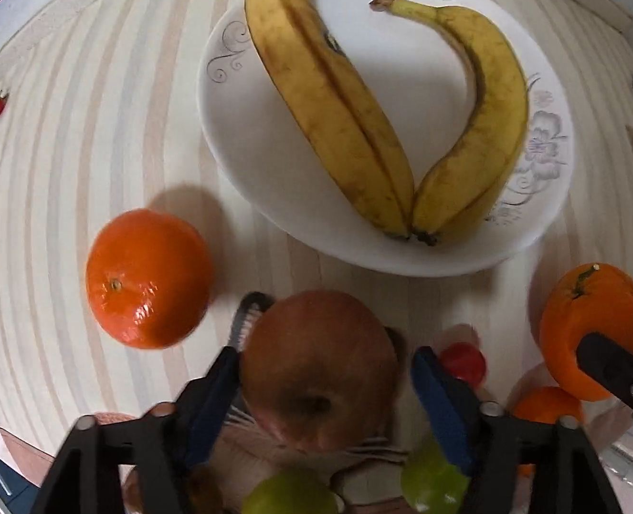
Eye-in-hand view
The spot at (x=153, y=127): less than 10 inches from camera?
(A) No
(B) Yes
B
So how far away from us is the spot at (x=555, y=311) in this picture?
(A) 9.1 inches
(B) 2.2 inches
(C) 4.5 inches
C
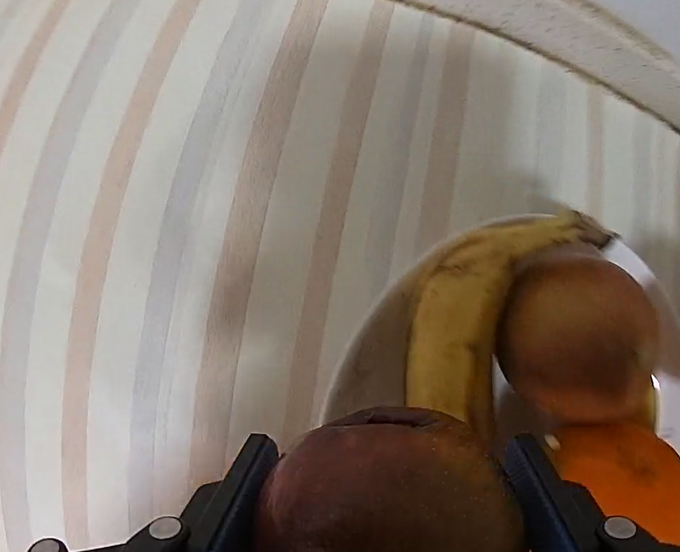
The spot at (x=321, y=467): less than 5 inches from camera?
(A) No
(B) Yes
B
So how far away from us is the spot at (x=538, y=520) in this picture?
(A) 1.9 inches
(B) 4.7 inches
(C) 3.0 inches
C
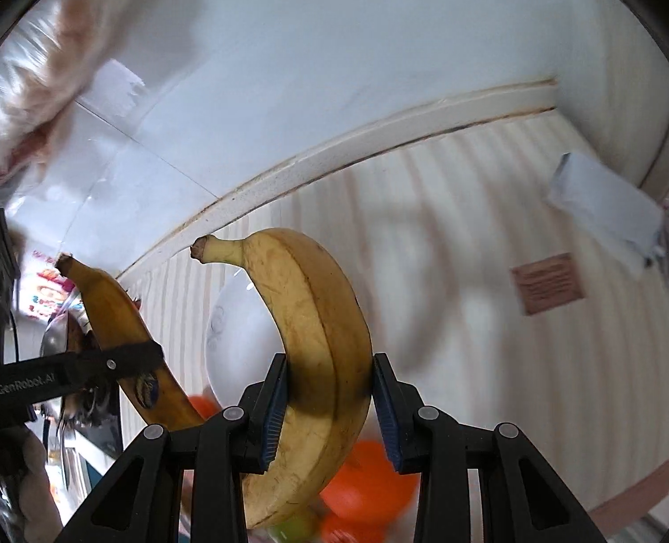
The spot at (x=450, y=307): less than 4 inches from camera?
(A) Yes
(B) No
B
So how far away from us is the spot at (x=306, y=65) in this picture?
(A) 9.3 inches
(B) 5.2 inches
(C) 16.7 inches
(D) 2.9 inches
A
